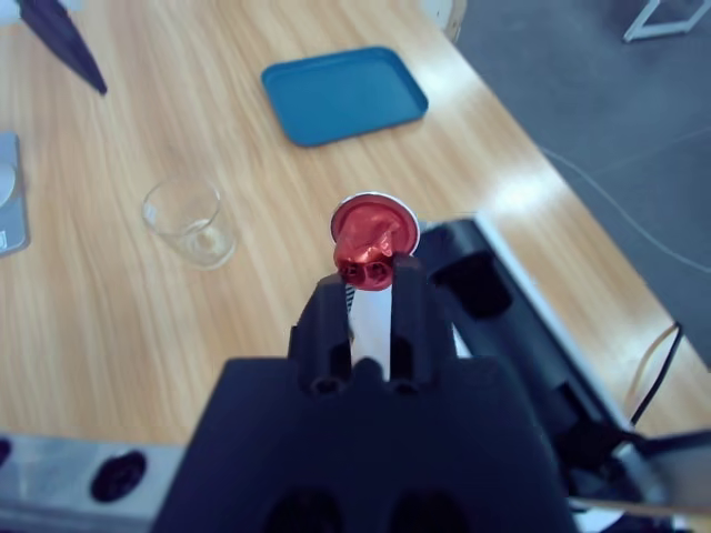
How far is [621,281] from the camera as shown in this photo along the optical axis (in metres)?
0.448

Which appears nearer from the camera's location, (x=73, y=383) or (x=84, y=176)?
(x=73, y=383)

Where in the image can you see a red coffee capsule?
(373,242)

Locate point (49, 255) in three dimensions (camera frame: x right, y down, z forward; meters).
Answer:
(-0.364, -0.030, 0.373)

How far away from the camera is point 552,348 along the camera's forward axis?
0.584 feet

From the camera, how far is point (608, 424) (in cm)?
15.6

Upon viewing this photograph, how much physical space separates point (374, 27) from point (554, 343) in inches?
25.45

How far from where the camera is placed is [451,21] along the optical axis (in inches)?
49.10

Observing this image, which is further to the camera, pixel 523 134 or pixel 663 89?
pixel 663 89

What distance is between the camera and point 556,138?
63.67 inches

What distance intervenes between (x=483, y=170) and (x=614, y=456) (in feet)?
1.429

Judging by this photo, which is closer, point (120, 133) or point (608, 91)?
point (120, 133)

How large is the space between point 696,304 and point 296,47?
69.90 inches

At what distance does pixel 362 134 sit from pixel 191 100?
0.838 ft

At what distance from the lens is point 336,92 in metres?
0.516

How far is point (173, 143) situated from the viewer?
44.9 cm

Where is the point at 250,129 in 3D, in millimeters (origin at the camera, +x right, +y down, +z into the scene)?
(-164, -220, 473)

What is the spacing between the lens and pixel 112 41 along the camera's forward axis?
1.676 feet
